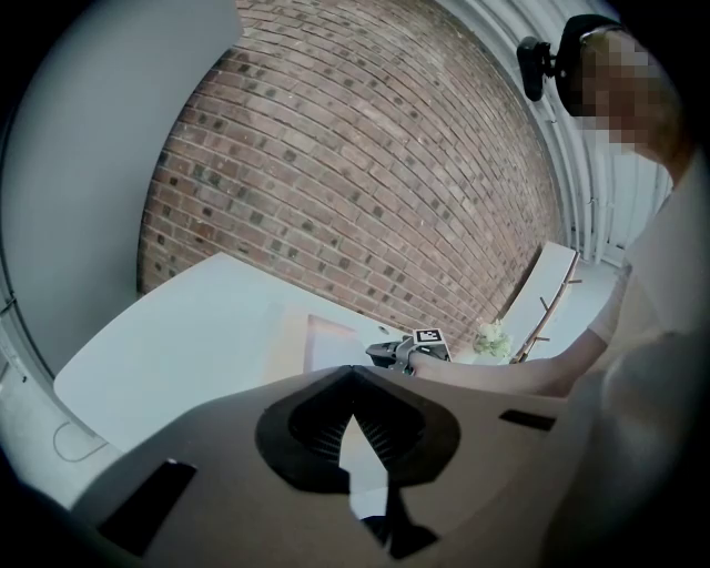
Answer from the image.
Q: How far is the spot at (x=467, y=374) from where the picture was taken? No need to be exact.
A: 22 cm
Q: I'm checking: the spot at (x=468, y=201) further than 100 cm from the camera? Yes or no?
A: No
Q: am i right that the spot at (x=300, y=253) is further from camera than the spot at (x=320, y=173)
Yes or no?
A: Yes
